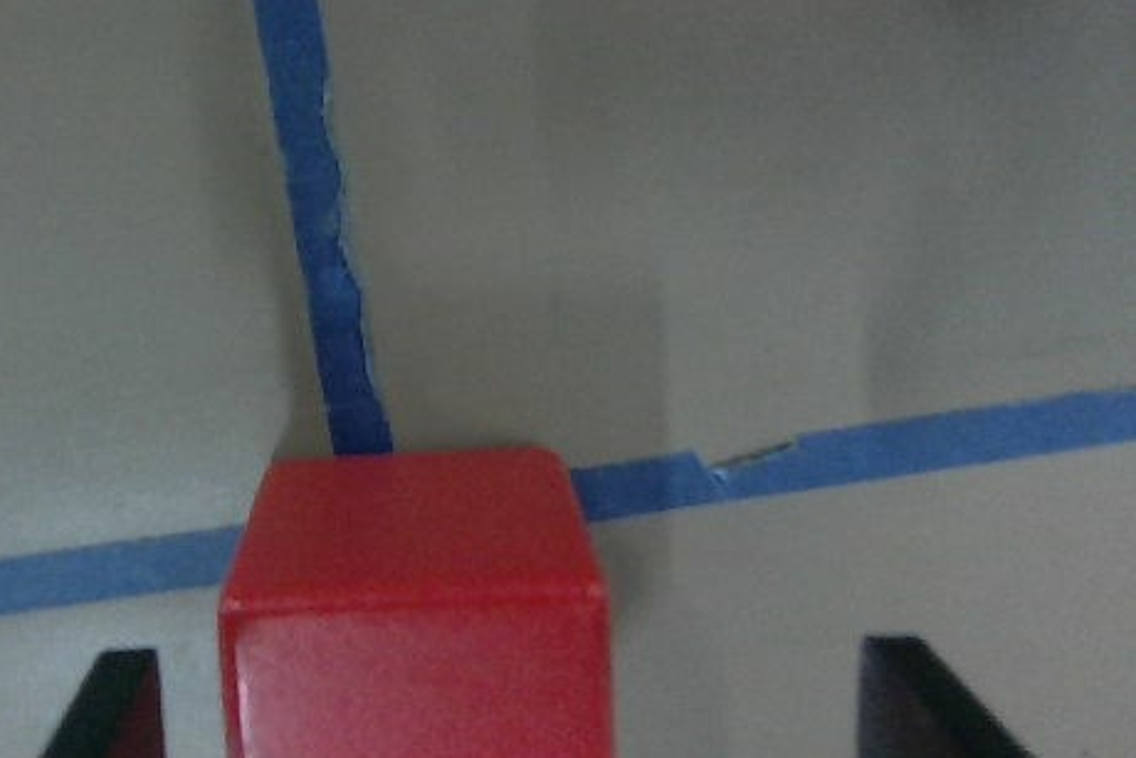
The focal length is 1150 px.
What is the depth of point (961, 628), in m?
0.20
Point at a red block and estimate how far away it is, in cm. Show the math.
Pixel: (413, 648)
Endpoints: (221, 657), (609, 644)
Apparent size = sqrt((609 - 221)^2 + (657 - 644)^2) = 388 px
Physical size: about 4.9 cm
Distance from the camera = focal length * physical size / apparent size = 1150 * 4.9 / 388 = 14.5 cm
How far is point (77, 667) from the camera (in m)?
0.20
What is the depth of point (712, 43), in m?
0.18
